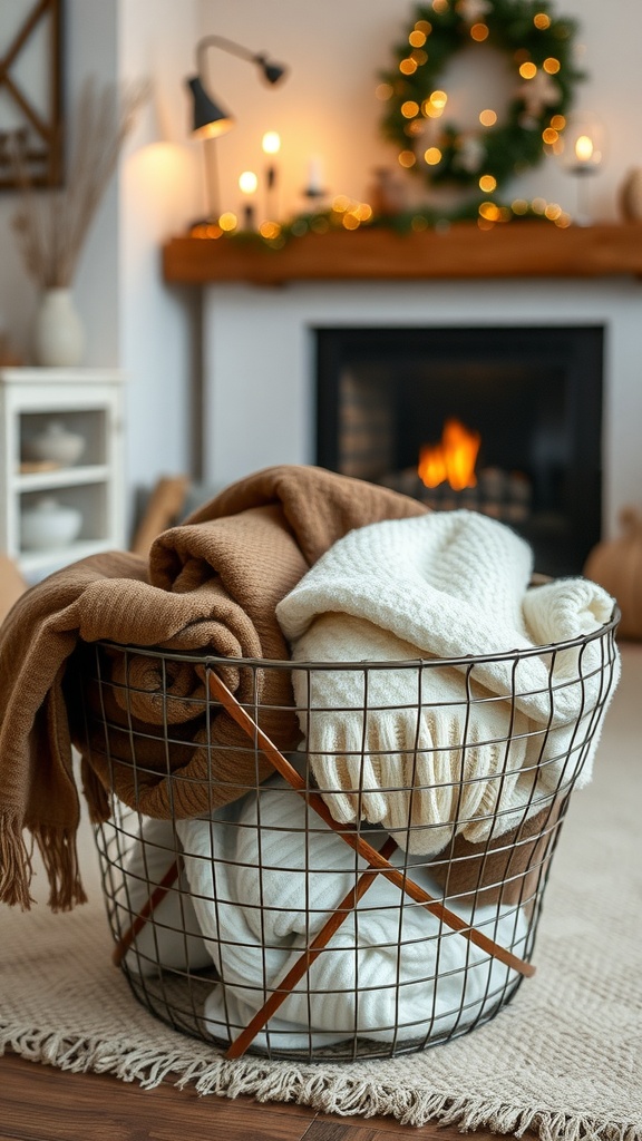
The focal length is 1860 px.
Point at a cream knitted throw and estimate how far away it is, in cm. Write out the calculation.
Location: (434, 706)
Edges: (372, 525), (513, 826)
Apparent size = √((513 − 372)² + (826 − 525)²) = 332 px
True size ≈ 34.5 cm
Distance = focal length × true size / apparent size = 1860 × 34.5 / 332 = 193.3 cm
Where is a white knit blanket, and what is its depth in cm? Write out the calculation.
Location: (361, 962)
Edges: (186, 862), (492, 1010)
Apparent size = √((492 − 186)² + (1010 − 862)²) = 340 px
True size ≈ 36.1 cm
Distance = focal length × true size / apparent size = 1860 × 36.1 / 340 = 197.5 cm
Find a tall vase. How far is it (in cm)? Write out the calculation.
Location: (57, 330)
Edges: (56, 288), (59, 367)
Apparent size = √((59 − 56)² + (367 − 288)²) = 79 px
True size ≈ 18.9 cm
Distance = focal length × true size / apparent size = 1860 × 18.9 / 79 = 445.0 cm
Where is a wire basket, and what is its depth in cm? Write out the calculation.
Location: (332, 839)
Edges: (104, 880), (589, 774)
Apparent size = √((589 − 104)² + (880 − 774)²) = 496 px
True size ≈ 52.6 cm
Distance = focal length × true size / apparent size = 1860 × 52.6 / 496 = 197.2 cm
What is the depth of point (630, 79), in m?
4.70
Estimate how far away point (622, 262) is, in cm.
451.5
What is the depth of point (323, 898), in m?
1.97
